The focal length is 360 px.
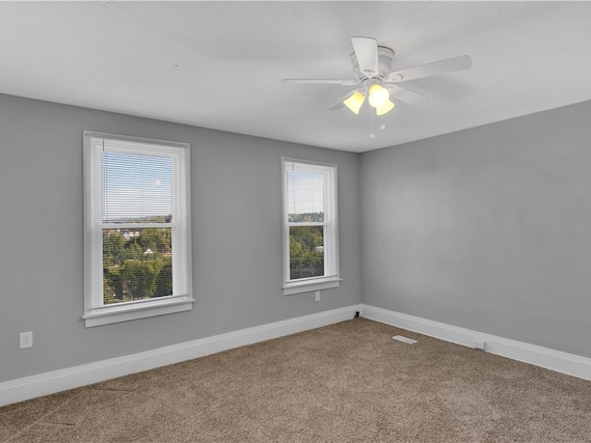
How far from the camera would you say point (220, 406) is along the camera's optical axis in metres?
2.68

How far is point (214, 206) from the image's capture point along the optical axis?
383 cm

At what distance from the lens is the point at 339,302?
4.90 metres

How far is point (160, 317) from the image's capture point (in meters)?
3.46

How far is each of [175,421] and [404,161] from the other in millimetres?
3698

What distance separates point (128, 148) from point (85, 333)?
164cm

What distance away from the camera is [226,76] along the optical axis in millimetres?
2481

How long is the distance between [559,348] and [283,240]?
2900 mm

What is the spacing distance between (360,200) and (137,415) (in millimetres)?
3704

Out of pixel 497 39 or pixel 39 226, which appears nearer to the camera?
pixel 497 39

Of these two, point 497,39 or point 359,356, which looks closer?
point 497,39

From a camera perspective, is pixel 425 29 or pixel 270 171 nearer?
pixel 425 29

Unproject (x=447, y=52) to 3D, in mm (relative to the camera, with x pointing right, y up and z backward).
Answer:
(900, 1004, -2149)

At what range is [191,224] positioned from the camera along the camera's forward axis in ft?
12.0

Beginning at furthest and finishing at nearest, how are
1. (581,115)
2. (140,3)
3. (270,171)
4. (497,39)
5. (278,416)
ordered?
(270,171) > (581,115) > (278,416) > (497,39) > (140,3)

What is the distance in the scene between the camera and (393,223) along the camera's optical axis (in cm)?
474

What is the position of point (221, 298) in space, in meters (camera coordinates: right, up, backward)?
(-0.78, -0.81, -3.86)

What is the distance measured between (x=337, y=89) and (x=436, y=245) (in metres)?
2.37

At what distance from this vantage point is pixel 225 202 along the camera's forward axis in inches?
154

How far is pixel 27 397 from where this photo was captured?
279cm

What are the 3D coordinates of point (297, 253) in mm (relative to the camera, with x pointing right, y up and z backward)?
(28, -411, -4648)

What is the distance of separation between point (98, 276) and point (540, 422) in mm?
3528

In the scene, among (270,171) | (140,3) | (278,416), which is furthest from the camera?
(270,171)
